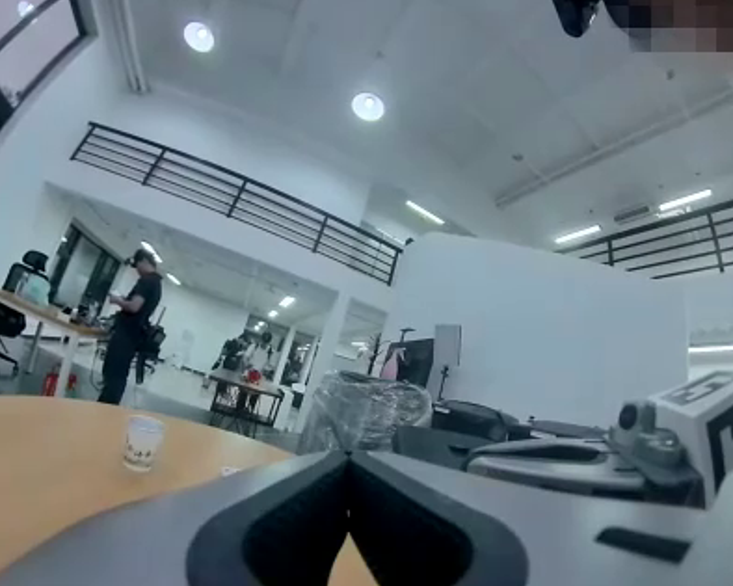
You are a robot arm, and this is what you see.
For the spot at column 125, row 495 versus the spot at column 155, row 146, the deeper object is the spot at column 155, row 146.
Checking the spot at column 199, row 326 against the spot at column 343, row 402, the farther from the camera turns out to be the spot at column 199, row 326.
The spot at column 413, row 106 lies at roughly 13.7 ft from the camera.
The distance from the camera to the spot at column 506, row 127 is 13.7 ft.
